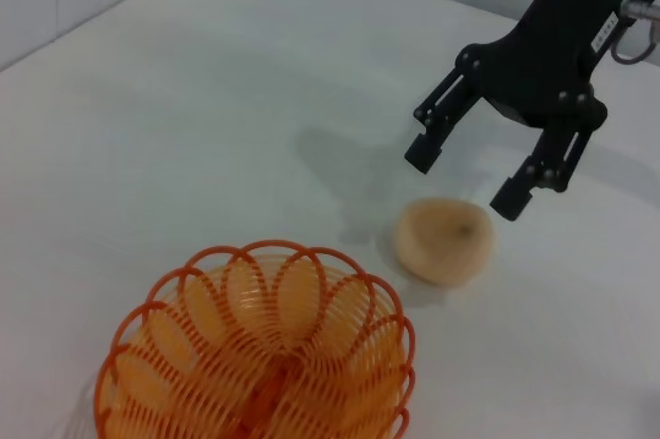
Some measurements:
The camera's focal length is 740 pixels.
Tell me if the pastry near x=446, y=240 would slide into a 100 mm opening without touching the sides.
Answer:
yes
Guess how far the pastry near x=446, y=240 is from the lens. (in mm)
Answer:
around 500 mm
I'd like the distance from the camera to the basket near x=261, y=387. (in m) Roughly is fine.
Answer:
around 0.40 m
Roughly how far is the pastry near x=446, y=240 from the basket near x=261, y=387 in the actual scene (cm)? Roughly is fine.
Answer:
around 18 cm
